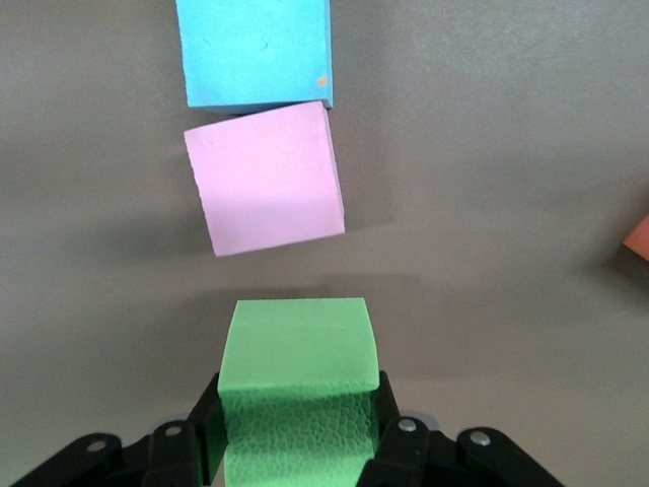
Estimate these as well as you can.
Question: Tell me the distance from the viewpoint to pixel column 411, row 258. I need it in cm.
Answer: 24 cm.

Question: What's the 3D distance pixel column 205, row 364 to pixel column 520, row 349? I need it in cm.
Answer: 21 cm.

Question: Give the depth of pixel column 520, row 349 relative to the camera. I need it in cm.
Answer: 25 cm.

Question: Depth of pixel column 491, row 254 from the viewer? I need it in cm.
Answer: 24 cm.

